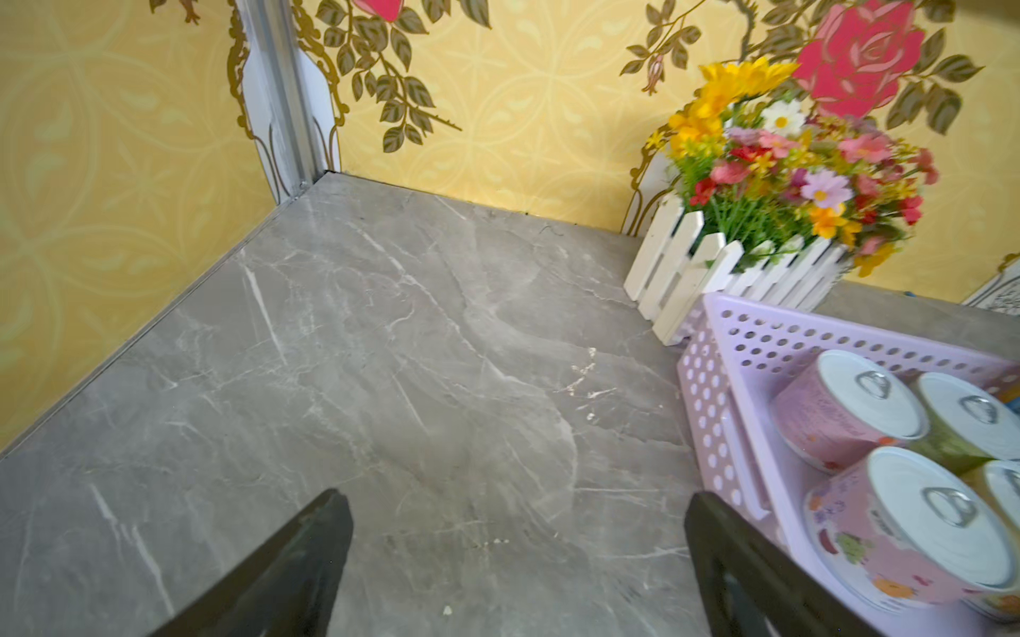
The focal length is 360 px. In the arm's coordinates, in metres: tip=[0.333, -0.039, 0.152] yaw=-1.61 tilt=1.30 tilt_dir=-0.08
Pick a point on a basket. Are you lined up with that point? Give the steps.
Basket: pixel (752, 343)
Spot straight below the gripper: (470, 618)
Gap right in the image: about 0.234 m
Gap up in the image: about 0.180 m
Image right, in the arm's axes = (cos(yaw), sin(yaw)) = (cos(-1.61), sin(-1.61)) = (-0.039, -0.999)
Image up, in the arm's axes = (-sin(yaw), cos(yaw)) = (0.999, -0.039)
Move = gap right * image right + gap up * image up = 0.234 * (-0.039, -0.999) + 0.180 * (0.999, -0.039) = (0.171, -0.241) m
Target = tip + move = (0.333, -0.039) + (0.171, -0.241) = (0.504, -0.280) m
Distance to move = sqrt(0.171^2 + (-0.241)^2) = 0.296 m
Lined up (within 0.02 m)? 0.296 >= 0.02, so no
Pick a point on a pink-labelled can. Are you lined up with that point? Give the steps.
Pink-labelled can: pixel (844, 410)
Spot straight below the gripper: (470, 618)
Gap right in the image: about 0.268 m
Gap up in the image: about 0.114 m
Image right, in the arm's axes = (cos(yaw), sin(yaw)) = (cos(-1.61), sin(-1.61)) = (-0.039, -0.999)
Image up, in the arm's axes = (-sin(yaw), cos(yaw)) = (0.999, -0.039)
Move = gap right * image right + gap up * image up = 0.268 * (-0.039, -0.999) + 0.114 * (0.999, -0.039) = (0.103, -0.272) m
Target = tip + move = (0.333, -0.039) + (0.103, -0.272) = (0.436, -0.311) m
Distance to move = sqrt(0.103^2 + (-0.272)^2) = 0.291 m
Lined up (within 0.02 m)? 0.291 >= 0.02, so no
